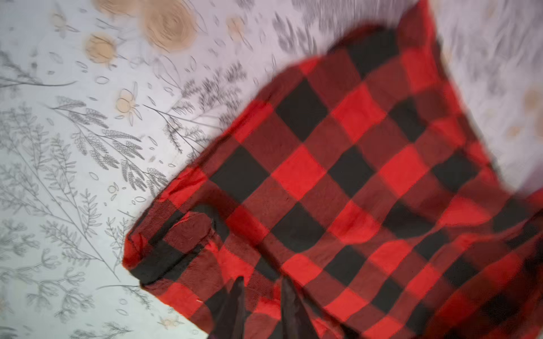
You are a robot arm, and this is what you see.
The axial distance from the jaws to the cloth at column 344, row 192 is 10.1 centimetres.
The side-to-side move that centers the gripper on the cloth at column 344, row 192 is 8.2 centimetres to the right.
